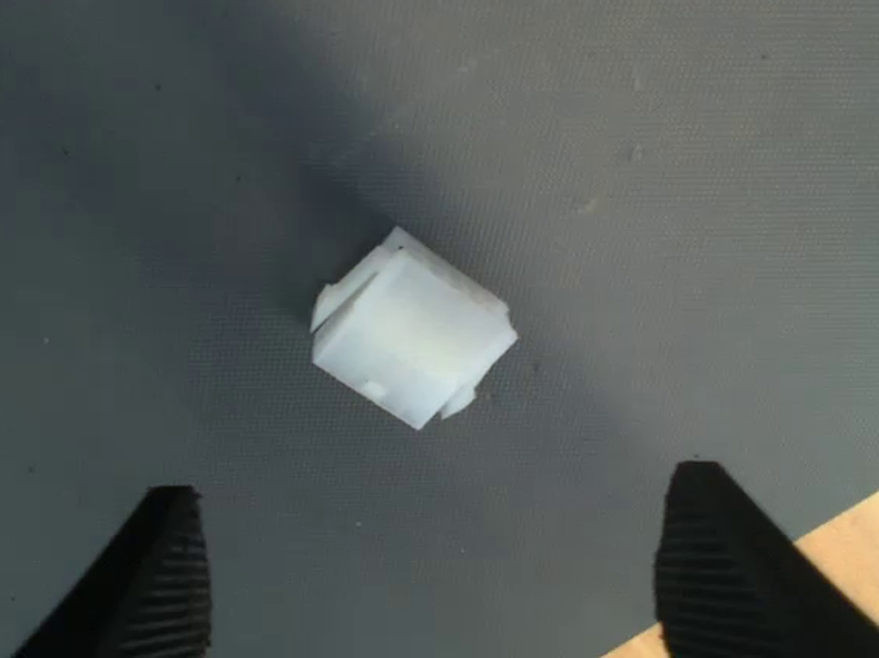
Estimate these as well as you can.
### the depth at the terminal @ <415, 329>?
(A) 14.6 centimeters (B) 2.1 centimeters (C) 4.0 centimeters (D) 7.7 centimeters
A

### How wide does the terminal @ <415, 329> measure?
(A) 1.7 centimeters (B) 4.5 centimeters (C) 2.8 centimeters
C

